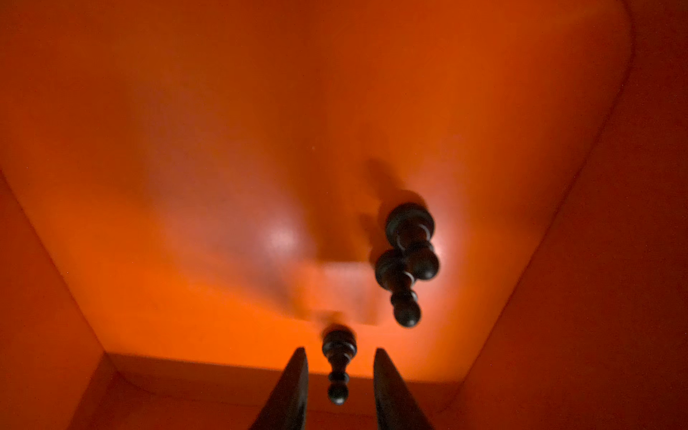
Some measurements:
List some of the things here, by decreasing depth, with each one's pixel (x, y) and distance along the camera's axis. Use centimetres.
black chess pawn: [339, 346], 10.5 cm
black chess pawn: [391, 273], 8.1 cm
black chess pawn: [410, 229], 7.2 cm

